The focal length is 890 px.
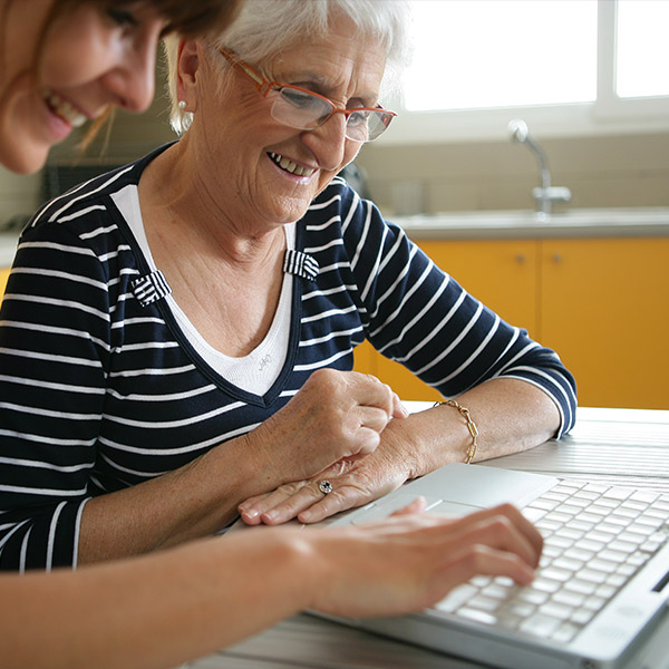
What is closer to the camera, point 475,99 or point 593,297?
point 593,297

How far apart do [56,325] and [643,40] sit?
9.83 feet

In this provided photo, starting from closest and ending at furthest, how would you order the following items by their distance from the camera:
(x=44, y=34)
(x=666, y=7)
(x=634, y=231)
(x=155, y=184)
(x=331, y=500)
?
(x=44, y=34)
(x=331, y=500)
(x=155, y=184)
(x=634, y=231)
(x=666, y=7)

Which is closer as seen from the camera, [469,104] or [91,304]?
[91,304]

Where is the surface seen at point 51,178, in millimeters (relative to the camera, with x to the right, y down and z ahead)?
(-1126, -619, 3541)

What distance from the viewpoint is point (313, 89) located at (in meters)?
1.13

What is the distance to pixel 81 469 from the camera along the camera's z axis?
41.4 inches

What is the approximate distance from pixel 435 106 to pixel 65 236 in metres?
2.89

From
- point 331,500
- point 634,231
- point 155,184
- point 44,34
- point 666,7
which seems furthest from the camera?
point 666,7

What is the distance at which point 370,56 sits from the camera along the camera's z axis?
1.15 metres

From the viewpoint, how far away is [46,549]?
0.96 meters

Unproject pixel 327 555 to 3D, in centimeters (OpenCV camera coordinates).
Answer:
(0, 15, 61)

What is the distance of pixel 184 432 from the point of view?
3.68 feet

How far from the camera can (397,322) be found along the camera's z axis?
4.71ft

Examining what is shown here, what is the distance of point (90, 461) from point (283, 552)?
54cm

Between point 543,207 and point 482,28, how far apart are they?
87 centimetres

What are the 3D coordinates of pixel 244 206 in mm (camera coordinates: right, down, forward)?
(-121, -172, 1196)

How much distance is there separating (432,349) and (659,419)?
36cm

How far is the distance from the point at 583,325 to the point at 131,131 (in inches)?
82.9

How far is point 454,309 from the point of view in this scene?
4.71 ft

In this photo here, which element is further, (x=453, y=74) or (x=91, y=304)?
(x=453, y=74)

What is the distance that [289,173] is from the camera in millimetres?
1187

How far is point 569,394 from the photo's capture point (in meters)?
1.34
